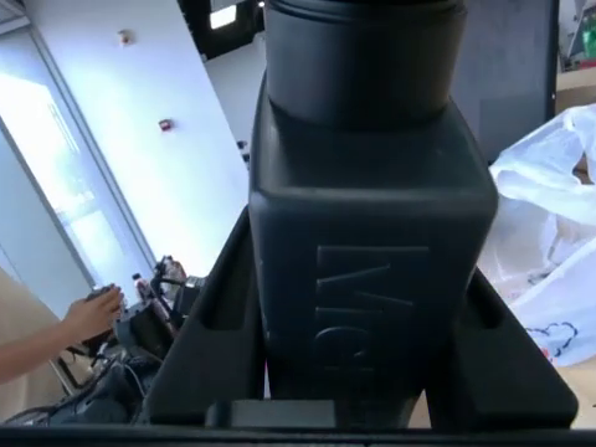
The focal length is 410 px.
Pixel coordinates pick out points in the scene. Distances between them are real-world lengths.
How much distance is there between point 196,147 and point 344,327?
377.3cm

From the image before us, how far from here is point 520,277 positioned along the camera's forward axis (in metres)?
0.519

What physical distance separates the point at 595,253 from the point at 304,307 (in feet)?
1.456

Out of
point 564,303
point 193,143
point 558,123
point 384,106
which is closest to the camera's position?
point 384,106

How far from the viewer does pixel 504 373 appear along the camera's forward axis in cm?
6.9

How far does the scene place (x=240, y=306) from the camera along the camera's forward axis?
8.5 cm

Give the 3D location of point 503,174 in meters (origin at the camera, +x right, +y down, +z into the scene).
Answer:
(0.277, -0.066, 0.538)

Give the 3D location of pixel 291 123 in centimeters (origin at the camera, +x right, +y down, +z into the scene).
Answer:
(-0.1, -1.6, 6.4)

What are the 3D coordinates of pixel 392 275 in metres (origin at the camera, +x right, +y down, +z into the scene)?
(0.015, 0.008, 0.062)

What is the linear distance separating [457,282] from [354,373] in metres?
0.030

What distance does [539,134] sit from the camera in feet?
1.619

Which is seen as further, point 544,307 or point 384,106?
point 544,307

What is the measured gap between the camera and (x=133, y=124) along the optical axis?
3.605 m

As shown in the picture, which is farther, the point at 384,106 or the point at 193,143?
the point at 193,143

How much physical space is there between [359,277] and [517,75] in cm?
65.5

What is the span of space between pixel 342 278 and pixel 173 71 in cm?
386.1

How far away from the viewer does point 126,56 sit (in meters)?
3.469

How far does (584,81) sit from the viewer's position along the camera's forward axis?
0.639 metres

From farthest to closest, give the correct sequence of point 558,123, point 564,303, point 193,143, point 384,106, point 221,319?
point 193,143 > point 558,123 > point 564,303 > point 221,319 > point 384,106

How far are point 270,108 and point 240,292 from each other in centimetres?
4.0

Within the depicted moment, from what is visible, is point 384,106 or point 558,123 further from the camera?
point 558,123

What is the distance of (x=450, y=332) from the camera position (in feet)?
0.238

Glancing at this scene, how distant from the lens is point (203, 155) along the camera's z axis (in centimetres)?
368.9
